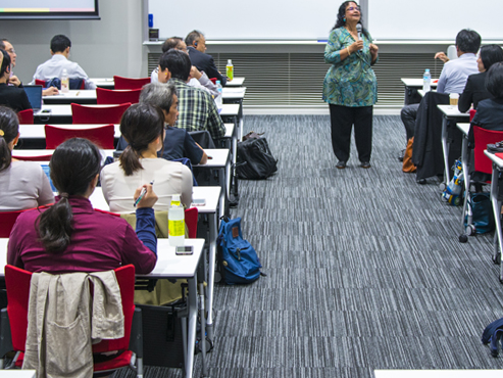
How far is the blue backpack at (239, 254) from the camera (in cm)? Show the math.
Edges: (224, 217), (250, 283)
True size ≈ 41.2 cm
Size in the image = √((250 − 224)² + (283 − 217)²) = 71 px
Focal length ≈ 680 px
Distance from the camera = focal length × true size / size in the image = 680 × 41.2 / 71 = 394.6 cm
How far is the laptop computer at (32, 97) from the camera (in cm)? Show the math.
Edges: (35, 84), (35, 110)
True size ≈ 21.2 cm
Size in the image = 110 − 84 = 26 px
Distance from the camera = focal length × true size / size in the image = 680 × 21.2 / 26 = 554.5 cm
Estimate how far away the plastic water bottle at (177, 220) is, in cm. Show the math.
Edges: (175, 194), (177, 246)
True size ≈ 19.8 cm
Size in the image = √((177 − 175)² + (246 − 194)²) = 52 px
Distance from the camera = focal length × true size / size in the image = 680 × 19.8 / 52 = 258.9 cm
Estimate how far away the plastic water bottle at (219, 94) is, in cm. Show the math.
Edges: (219, 80), (218, 109)
True size ≈ 24.8 cm
Size in the image = √((219 − 218)² + (109 − 80)²) = 29 px
Distance from the camera = focal length × true size / size in the image = 680 × 24.8 / 29 = 581.5 cm
